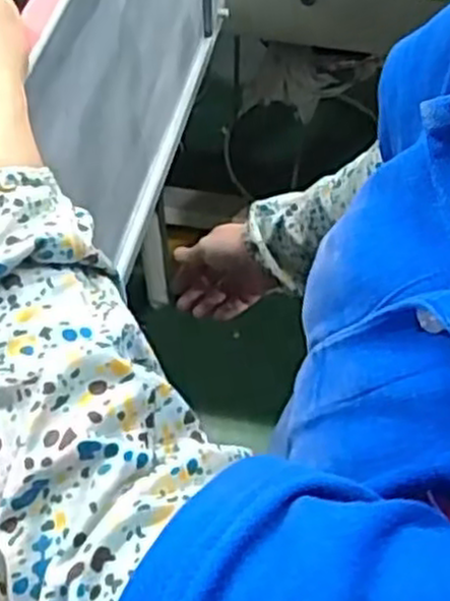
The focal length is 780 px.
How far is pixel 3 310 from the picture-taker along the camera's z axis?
0.894ft

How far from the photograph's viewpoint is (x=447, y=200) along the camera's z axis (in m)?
0.250

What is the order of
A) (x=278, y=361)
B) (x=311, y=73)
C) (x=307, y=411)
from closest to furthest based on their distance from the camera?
(x=307, y=411)
(x=311, y=73)
(x=278, y=361)

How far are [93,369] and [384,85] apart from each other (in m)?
0.286

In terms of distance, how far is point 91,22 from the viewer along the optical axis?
1.439ft

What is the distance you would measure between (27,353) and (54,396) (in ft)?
0.071

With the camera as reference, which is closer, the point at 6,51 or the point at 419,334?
the point at 419,334

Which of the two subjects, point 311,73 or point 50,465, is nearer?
point 50,465

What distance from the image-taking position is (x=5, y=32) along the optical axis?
1.104ft

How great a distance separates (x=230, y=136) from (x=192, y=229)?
28.4cm

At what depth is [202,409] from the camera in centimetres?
131.8

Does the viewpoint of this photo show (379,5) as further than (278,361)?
No

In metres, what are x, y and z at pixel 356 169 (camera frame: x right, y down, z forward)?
(0.089, -0.090, 0.524)

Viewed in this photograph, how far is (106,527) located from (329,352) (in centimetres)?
11.8

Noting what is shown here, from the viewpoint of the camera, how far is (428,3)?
79.6 centimetres

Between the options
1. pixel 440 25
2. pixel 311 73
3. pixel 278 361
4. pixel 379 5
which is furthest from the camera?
pixel 278 361

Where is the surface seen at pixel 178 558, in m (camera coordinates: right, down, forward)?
(-0.012, 0.067, 0.219)

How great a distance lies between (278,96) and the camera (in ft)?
3.968

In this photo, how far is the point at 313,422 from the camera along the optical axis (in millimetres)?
309

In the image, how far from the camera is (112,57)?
1.636 feet

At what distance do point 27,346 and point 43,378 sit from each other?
18 millimetres

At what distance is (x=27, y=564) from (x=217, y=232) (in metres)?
0.452

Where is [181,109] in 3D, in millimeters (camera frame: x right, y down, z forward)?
(-41, -179, 714)
